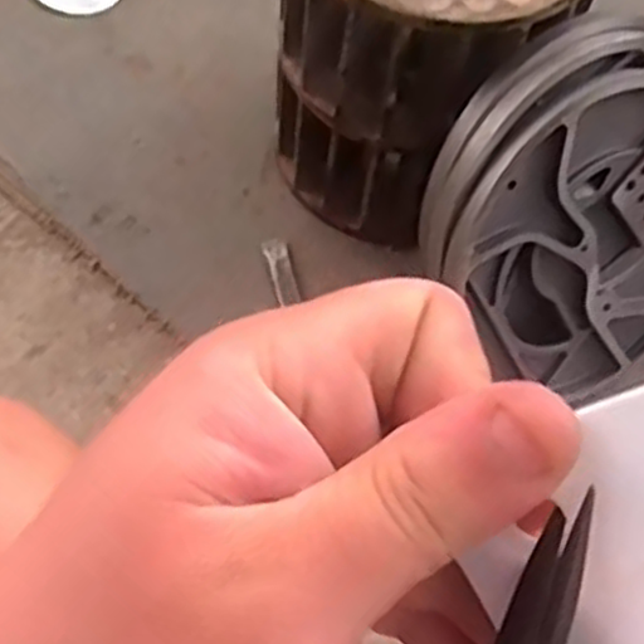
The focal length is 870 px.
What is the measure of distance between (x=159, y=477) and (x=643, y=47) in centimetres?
80.6

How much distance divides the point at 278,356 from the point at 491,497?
1.85 inches

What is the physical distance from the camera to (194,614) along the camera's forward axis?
143mm

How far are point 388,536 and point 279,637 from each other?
0.026 metres

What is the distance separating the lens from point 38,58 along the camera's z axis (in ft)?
3.791

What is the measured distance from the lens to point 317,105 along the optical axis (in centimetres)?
94.9

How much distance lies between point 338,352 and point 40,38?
1.126 meters

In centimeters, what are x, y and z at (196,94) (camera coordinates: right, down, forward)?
(-16.2, -27.9, 115.5)

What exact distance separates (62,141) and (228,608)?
1.048m

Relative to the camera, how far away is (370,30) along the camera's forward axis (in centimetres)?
82.6

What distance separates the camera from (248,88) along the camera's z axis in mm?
1162

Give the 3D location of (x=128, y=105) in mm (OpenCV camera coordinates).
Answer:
(-245, -265, 1136)

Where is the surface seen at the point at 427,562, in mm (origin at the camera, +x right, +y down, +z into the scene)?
(19, 43, 154)

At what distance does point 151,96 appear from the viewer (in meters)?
1.147

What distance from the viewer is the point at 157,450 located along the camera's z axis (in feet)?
0.521

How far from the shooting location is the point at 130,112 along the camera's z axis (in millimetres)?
1133

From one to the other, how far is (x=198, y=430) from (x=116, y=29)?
1120 mm

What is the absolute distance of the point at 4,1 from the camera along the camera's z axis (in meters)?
1.197
